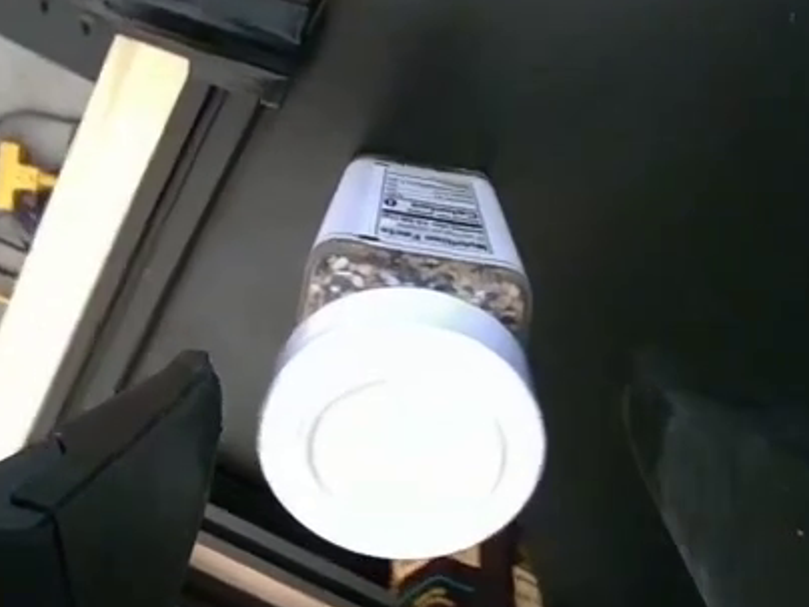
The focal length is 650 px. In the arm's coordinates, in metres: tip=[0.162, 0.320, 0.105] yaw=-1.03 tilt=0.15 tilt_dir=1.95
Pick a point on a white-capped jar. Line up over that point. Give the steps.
White-capped jar: at (407, 385)
Spot straight below the gripper: (422, 385)
Offset right in the image ≈ -0.001 m
Offset up in the image ≈ 0.009 m
Image right, in the arm's axes = (cos(yaw), sin(yaw)) = (cos(-1.03), sin(-1.03)) = (0.515, -0.857)
Image up, in the arm's axes = (-sin(yaw), cos(yaw)) = (0.857, 0.515)
Move = offset right × image right + offset up × image up = -0.001 × (0.515, -0.857) + 0.009 × (0.857, 0.515) = (0.007, 0.005) m
New position = tip + move = (0.162, 0.320) + (0.007, 0.005) = (0.169, 0.325) m
Distance to move = √(0.007² + 0.005²) = 0.009 m
Lined up to begin with (within 0.02 m)? 0.009 < 0.02, so yes
